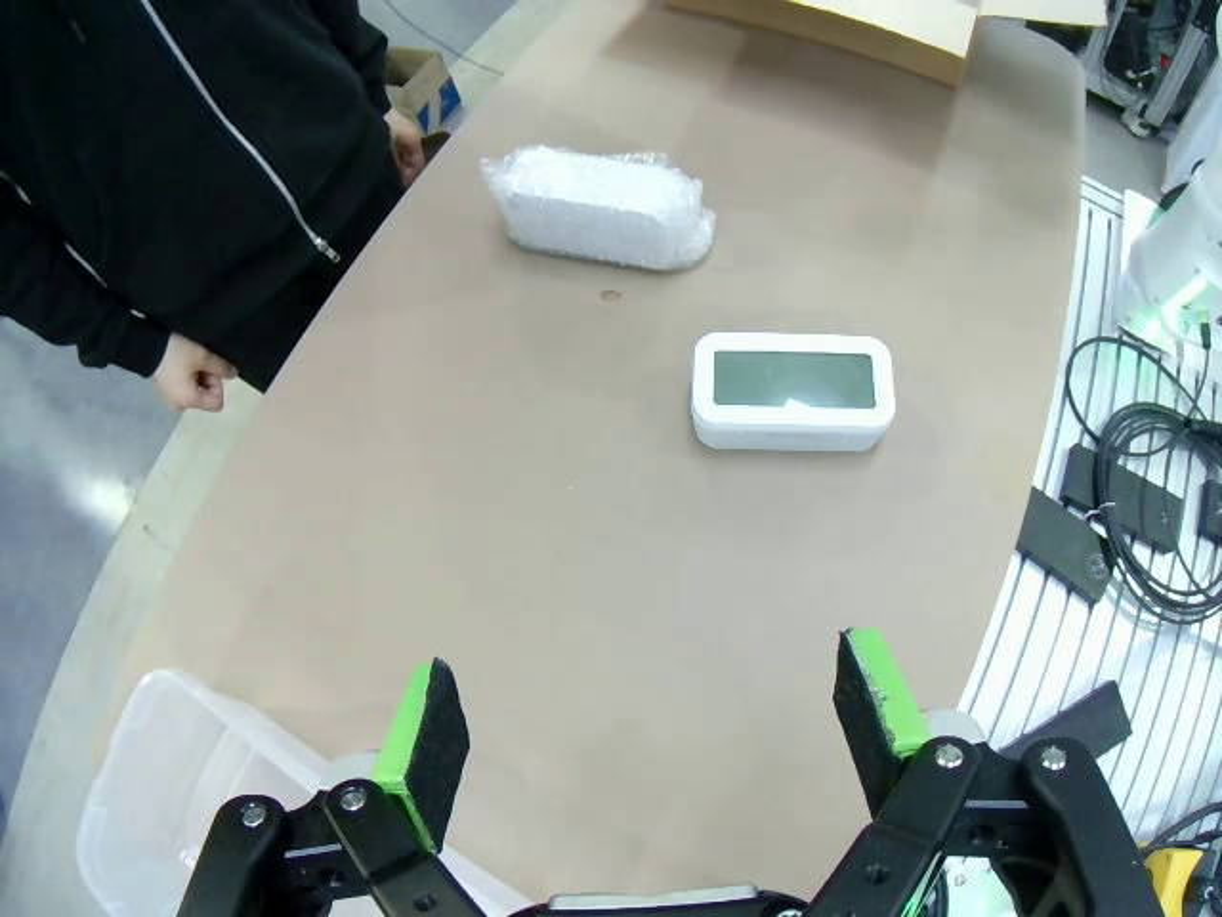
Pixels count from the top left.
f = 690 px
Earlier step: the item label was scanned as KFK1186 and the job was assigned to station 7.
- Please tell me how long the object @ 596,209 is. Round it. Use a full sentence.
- The object referred to as the object @ 596,209 is roughly 0.17 m long.
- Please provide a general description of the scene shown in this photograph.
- A gripper with black and green fingers faces a brown work surface bearing a bubble-wrapped item and a white rectangular device with a dark display. A person in a black zippered garment stands to the left, and a translucent plastic bin is at the lower left. Coiled black cables lie on a slotted metal surface to the right, and part of a cardboard box is visible at the top.
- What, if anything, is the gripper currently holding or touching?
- Nothing
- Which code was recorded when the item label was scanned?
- The code recorded from the item label was KFK1186.
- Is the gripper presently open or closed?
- The gripper is open.
